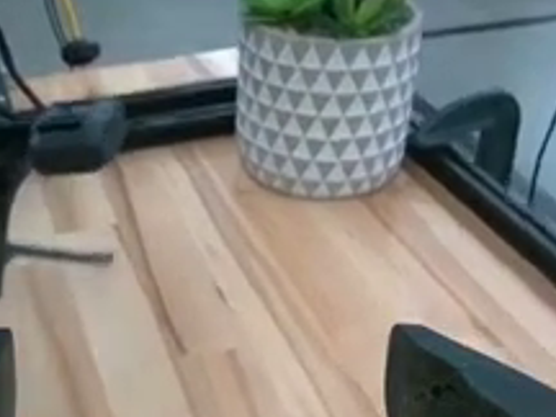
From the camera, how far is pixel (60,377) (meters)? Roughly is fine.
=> About 0.47 meters from the camera.
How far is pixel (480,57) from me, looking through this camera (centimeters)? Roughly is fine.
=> Its depth is about 315 centimeters.
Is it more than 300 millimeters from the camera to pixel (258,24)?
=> Yes
